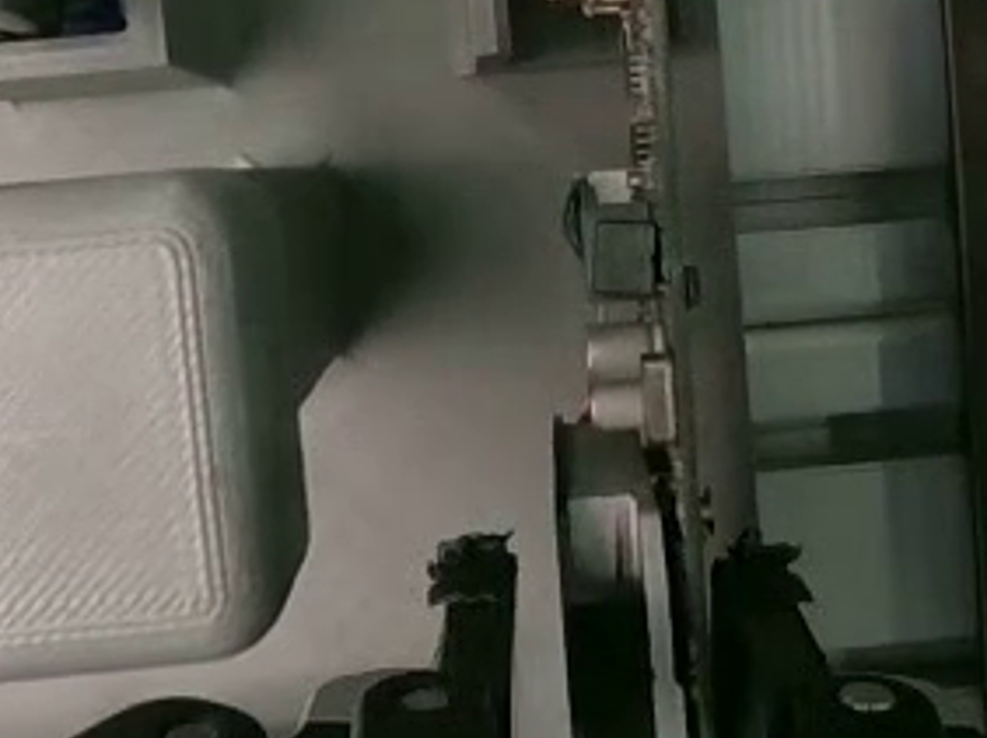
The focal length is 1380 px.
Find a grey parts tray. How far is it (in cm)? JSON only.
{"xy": [61, 417], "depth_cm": 7.7}
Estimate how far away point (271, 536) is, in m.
0.08
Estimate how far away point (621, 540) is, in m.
0.14
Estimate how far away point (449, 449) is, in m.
0.22
